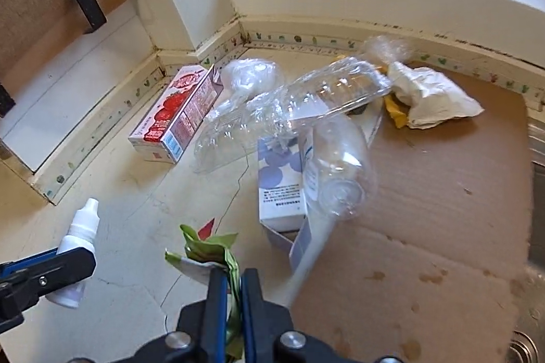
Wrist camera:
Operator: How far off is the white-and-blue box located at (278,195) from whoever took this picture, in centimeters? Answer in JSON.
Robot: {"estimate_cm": 23.6}
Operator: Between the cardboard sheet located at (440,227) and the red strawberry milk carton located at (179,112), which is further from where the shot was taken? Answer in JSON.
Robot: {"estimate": "red strawberry milk carton"}
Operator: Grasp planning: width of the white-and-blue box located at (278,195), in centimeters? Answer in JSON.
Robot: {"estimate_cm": 3.5}
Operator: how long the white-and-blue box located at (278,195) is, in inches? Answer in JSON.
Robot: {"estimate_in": 3.7}
